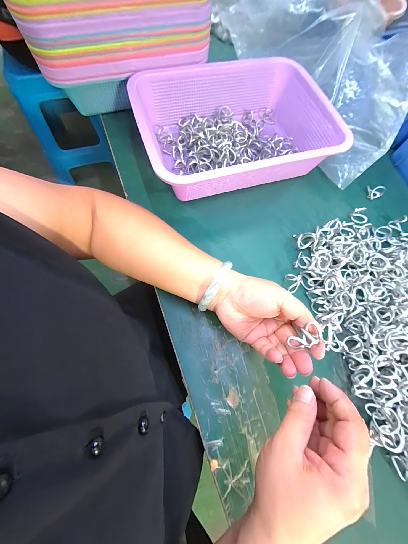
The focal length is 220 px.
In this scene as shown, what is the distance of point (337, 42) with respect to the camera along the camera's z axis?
361 millimetres

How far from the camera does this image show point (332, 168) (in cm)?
38.7

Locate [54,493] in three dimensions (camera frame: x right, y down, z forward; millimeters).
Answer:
(-76, 113, 112)

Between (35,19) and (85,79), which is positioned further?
(85,79)

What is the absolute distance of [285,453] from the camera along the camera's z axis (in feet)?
0.54

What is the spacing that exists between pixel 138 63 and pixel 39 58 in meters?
0.13

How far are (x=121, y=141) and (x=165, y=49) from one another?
14.8 cm

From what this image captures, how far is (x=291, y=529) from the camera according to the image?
145 mm

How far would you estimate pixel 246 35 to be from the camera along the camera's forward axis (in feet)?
1.57

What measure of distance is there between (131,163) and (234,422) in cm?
41.4

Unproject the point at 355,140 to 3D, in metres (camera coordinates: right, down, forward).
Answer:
(0.261, -0.226, 0.378)

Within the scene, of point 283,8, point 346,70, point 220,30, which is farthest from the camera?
point 220,30

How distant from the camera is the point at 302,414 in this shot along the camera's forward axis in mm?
179

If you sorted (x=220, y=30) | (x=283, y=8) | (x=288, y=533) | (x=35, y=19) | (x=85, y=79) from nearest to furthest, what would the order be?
(x=288, y=533), (x=35, y=19), (x=85, y=79), (x=283, y=8), (x=220, y=30)

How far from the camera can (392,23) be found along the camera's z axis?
1.574 ft

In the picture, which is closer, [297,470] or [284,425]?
[297,470]

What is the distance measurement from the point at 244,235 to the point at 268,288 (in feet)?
0.46

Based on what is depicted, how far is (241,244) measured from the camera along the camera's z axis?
0.34 m

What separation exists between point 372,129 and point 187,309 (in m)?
0.42

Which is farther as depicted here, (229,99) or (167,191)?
(229,99)

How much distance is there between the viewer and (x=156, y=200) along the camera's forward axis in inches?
14.06

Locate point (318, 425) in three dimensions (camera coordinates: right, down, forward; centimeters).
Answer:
(10.6, 14.2, 20.3)

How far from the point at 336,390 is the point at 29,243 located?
10.95 inches
